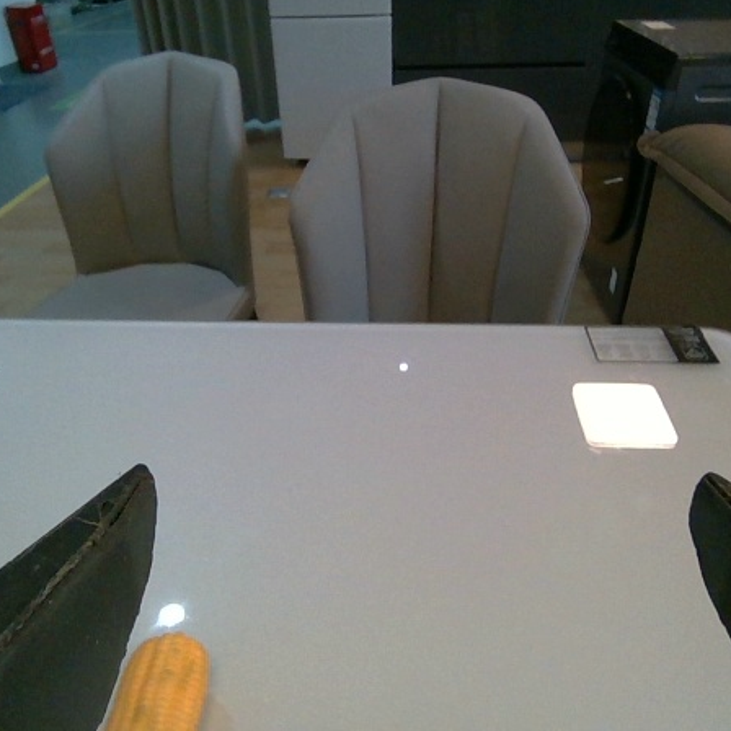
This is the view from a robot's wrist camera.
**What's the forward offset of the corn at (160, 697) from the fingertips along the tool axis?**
141 millimeters

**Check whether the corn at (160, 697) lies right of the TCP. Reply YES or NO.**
NO

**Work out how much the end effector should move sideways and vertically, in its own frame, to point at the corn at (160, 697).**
127 millimeters to the left and 287 millimeters down

